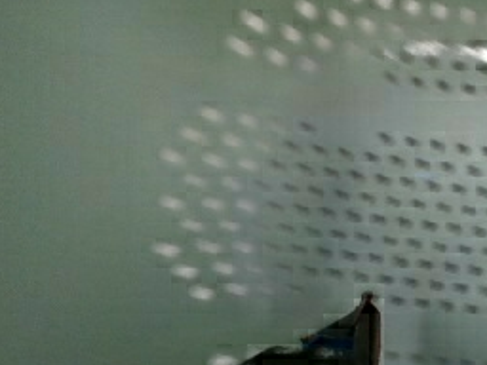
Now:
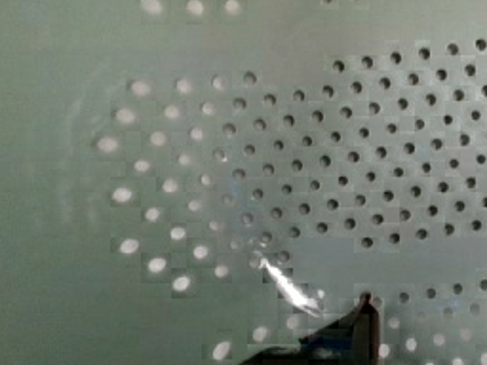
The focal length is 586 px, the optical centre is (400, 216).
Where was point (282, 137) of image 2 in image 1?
out of view
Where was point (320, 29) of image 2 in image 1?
out of view
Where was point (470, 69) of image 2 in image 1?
out of view
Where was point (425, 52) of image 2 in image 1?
out of view
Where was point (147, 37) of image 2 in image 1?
out of view
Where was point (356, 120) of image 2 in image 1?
out of view
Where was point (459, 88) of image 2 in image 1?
out of view
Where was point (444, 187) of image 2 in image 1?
out of view
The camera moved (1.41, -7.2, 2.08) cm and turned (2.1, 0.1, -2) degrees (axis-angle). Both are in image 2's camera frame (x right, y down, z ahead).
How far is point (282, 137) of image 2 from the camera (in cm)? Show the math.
Match in image 1: out of view, so can't triangulate
Depth ≈ 17.4 cm
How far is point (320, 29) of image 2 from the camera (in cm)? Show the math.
Match in image 1: out of view, so can't triangulate
Depth ≈ 17.2 cm
